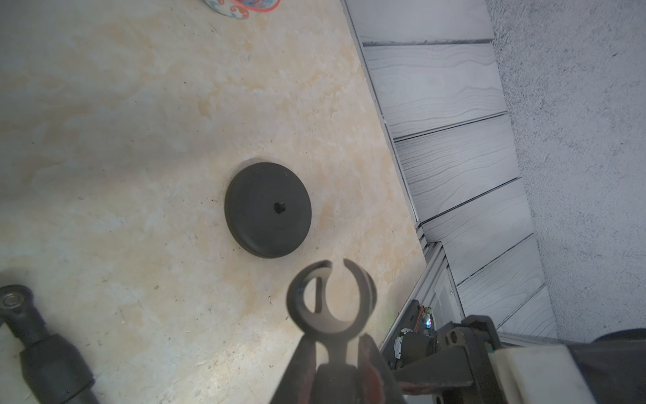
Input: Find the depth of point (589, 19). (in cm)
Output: ~34.3 centimetres
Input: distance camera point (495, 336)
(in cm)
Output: ~15.2 centimetres
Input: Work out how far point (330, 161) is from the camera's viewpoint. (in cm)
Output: ~37.9 centimetres
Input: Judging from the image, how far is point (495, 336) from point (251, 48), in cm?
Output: ~38.7 centimetres
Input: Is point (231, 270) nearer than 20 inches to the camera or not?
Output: Yes
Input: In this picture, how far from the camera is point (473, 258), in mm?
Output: ~613 millimetres
